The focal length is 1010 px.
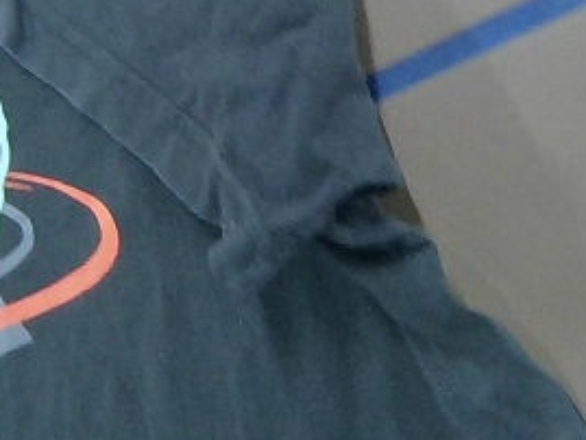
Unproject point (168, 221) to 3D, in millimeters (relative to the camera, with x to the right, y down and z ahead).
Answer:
(-44, 0, 361)

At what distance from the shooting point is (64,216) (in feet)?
1.26

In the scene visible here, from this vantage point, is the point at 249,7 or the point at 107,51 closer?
the point at 249,7

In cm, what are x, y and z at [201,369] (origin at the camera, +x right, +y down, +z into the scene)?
(-3.1, 5.1, 35.3)

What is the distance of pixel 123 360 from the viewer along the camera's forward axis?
14.54 inches

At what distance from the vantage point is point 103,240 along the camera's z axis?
0.37 metres

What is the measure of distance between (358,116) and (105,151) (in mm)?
115

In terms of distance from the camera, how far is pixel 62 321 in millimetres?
383

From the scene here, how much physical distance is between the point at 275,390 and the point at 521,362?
0.09 m

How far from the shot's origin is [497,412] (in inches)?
11.59

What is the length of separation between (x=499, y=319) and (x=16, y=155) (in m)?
0.20

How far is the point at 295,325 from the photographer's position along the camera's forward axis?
0.34 m

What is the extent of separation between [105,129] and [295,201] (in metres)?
0.11

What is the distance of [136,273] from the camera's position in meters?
0.37

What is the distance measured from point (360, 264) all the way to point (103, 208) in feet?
0.37

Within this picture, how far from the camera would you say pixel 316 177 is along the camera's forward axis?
0.959ft

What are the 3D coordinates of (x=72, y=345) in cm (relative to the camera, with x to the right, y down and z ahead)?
(-8.1, 4.6, 38.0)

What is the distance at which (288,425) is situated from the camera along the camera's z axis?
1.106 feet

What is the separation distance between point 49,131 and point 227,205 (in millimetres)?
102
